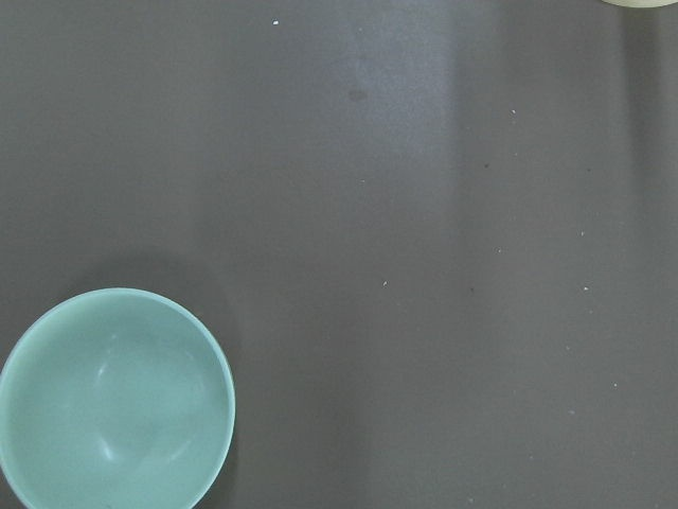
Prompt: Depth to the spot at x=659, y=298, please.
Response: 12.9 in

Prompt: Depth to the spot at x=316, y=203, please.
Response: 13.4 in

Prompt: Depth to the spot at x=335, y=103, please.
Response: 13.7 in

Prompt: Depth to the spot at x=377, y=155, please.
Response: 13.5 in

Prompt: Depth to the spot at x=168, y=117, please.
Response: 13.7 in

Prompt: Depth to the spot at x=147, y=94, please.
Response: 13.8 in

